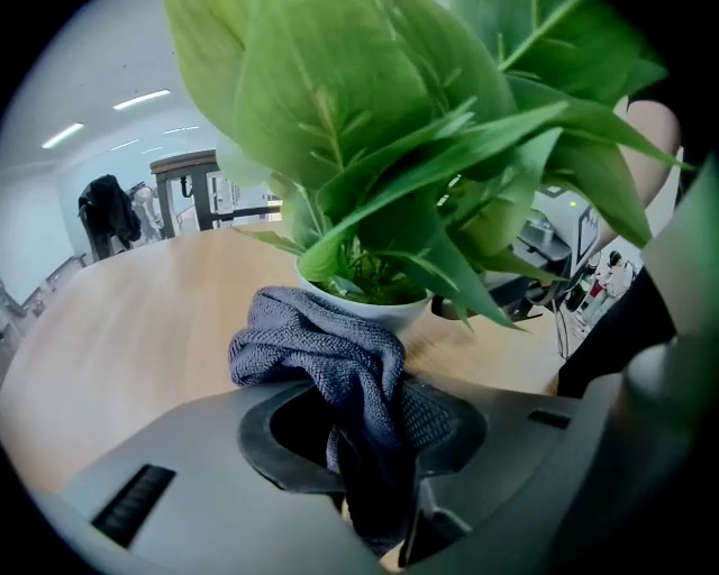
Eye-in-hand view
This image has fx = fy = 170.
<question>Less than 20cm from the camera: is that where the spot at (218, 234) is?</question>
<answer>No</answer>
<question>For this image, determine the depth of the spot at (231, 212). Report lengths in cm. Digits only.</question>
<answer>54.1</answer>
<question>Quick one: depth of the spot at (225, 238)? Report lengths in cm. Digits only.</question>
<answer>39.3</answer>
